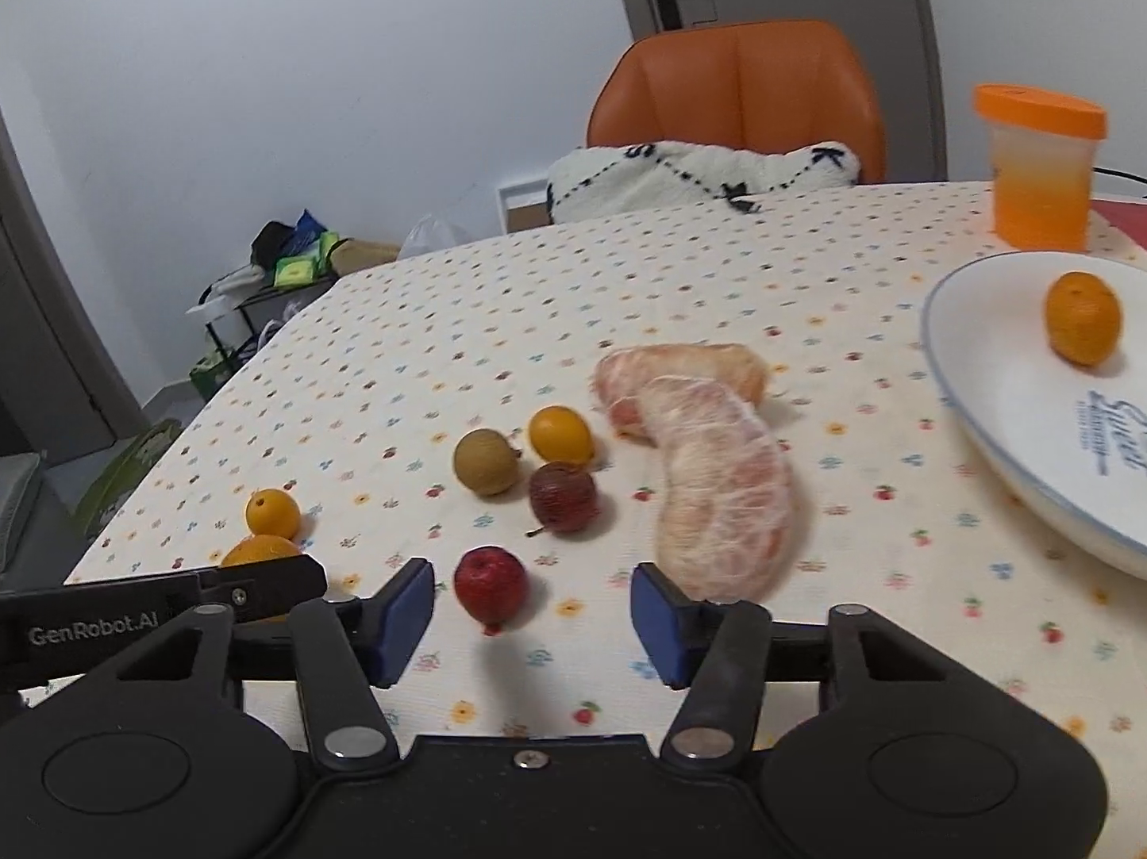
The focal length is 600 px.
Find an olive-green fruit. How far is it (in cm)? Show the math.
Pixel: (484, 462)
Opposite edges: (464, 435), (505, 490)
Size in the image = √((505 - 464)² + (490 - 435)²) = 69 px
Actual size ≈ 2.7 cm
Depth = focal length · actual size / size in the image = 600 · 2.7 / 69 = 23.5 cm
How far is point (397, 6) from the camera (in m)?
1.353
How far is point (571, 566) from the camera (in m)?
0.195
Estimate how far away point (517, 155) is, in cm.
159.1
